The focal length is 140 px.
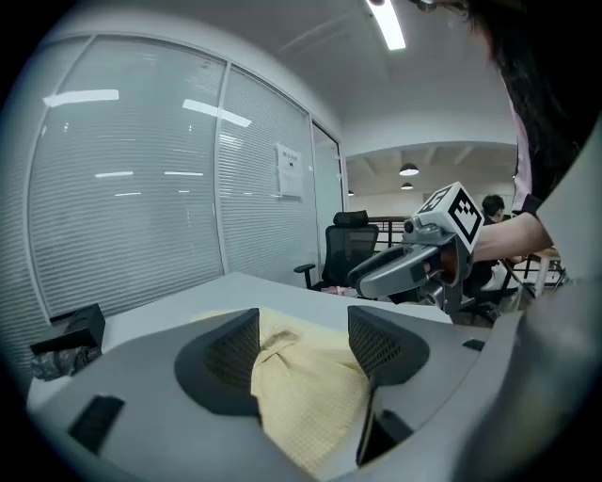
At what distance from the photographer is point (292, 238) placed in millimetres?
1272

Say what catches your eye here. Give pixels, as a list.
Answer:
- pants (311, 395)

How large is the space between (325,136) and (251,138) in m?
1.445

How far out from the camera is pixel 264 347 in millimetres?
252

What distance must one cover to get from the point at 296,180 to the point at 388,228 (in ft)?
6.071

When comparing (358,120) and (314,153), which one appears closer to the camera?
(314,153)

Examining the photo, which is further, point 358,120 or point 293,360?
point 358,120

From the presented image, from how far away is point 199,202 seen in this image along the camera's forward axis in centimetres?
66.0

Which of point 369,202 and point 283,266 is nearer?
point 283,266

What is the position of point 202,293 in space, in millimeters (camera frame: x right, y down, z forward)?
(-431, 230, 528)

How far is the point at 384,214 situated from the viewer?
11.503ft

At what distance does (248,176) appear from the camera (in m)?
0.892

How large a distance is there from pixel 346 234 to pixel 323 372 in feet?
3.948

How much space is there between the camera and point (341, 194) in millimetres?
2262

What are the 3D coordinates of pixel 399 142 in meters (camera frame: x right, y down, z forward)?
(1.509, -1.515, 1.671)

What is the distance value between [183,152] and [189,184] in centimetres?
18.6

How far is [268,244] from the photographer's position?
3.484 ft

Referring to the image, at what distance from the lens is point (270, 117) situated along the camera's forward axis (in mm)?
972
